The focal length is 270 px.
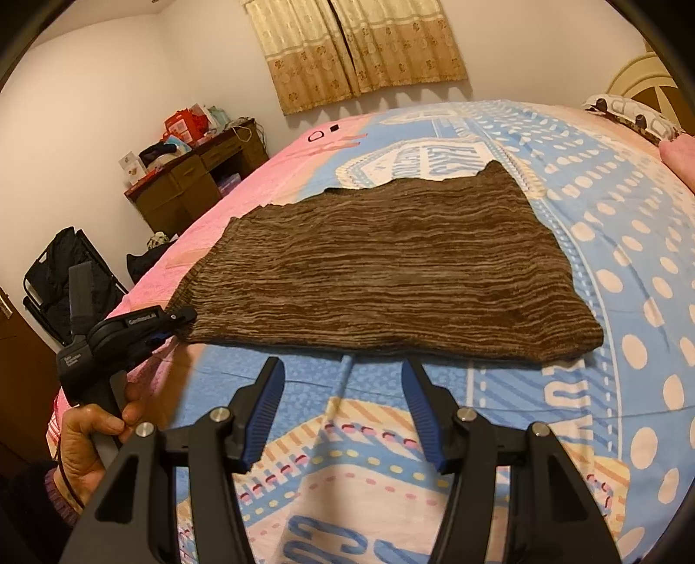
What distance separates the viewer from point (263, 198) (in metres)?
0.463

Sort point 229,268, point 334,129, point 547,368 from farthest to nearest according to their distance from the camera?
point 334,129 > point 229,268 > point 547,368

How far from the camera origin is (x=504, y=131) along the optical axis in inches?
16.80

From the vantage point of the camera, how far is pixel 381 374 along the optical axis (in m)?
0.160

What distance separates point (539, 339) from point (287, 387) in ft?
0.549

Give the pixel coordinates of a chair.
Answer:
(57,277)

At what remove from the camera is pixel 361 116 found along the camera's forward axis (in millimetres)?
1011

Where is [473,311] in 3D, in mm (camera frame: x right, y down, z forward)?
(87, 9, 157)

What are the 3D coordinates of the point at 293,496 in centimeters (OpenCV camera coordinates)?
(-2.6, 11.4, 11.9)

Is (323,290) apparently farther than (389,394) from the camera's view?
Yes

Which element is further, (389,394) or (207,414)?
(389,394)

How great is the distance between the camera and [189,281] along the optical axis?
0.298 metres

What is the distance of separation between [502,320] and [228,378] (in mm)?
205

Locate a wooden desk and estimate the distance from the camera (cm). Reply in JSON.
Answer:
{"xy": [191, 182], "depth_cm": 147.2}

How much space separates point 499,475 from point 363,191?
0.345m

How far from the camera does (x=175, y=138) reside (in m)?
1.481

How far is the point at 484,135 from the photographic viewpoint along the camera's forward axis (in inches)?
16.86

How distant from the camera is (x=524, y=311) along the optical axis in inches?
5.54

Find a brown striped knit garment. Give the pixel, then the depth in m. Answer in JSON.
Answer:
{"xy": [391, 277], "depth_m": 0.203}

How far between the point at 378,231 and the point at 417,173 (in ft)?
0.547
